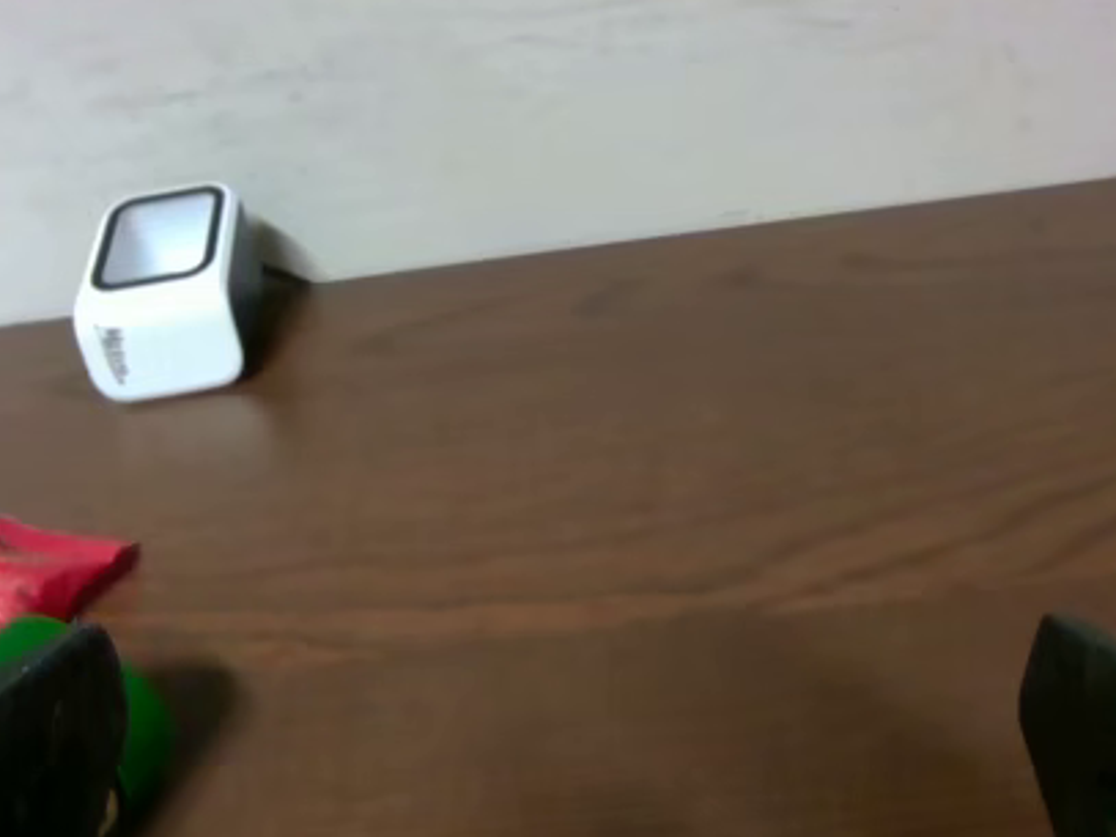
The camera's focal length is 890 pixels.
- Which way must the white cube scanner move to be centred horizontally in the photo, right or left?
- right
- Would the white cube scanner turn out narrow enough for fingers spreading to 5 cm?
- no
